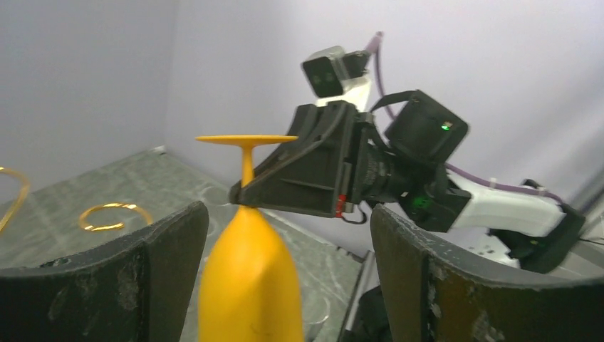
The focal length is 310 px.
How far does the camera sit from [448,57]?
60.3 cm

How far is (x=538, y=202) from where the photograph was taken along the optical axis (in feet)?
1.338

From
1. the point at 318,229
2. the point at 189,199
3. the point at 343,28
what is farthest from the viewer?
the point at 318,229

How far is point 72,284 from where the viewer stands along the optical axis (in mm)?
61

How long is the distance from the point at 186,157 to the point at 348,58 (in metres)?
0.788

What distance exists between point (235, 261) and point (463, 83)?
1.952ft

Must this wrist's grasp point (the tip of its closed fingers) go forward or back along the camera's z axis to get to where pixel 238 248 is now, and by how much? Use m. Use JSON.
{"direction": "forward", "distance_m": 0.061}

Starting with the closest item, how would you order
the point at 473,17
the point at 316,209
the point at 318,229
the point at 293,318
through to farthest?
the point at 293,318 → the point at 316,209 → the point at 473,17 → the point at 318,229

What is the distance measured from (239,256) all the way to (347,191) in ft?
0.358

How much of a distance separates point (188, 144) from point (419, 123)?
782mm

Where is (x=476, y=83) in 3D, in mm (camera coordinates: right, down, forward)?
(346, -177, 600)

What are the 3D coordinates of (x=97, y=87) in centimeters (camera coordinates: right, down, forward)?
(-45.7, -19.1, 68.4)

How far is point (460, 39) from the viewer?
58.5 centimetres

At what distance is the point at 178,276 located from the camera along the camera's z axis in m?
0.113

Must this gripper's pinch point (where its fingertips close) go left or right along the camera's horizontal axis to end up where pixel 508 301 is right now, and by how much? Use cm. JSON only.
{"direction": "right", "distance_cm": 4.1}

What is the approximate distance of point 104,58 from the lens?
26.16 inches

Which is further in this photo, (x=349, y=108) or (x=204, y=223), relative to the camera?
(x=349, y=108)

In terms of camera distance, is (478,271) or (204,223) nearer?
(478,271)

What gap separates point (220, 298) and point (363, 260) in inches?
26.17

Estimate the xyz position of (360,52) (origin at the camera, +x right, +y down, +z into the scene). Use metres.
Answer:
(0.055, -0.111, 0.284)

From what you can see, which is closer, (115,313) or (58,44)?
(115,313)

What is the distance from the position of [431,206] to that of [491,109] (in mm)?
391

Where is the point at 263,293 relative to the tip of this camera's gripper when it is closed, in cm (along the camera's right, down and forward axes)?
(-1.9, 6.3, 5.5)

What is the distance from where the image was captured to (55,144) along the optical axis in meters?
0.654

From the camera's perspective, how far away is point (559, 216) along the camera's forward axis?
16.58 inches

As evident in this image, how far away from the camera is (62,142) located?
2.180ft

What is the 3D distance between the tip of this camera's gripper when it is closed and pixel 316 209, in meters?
0.105
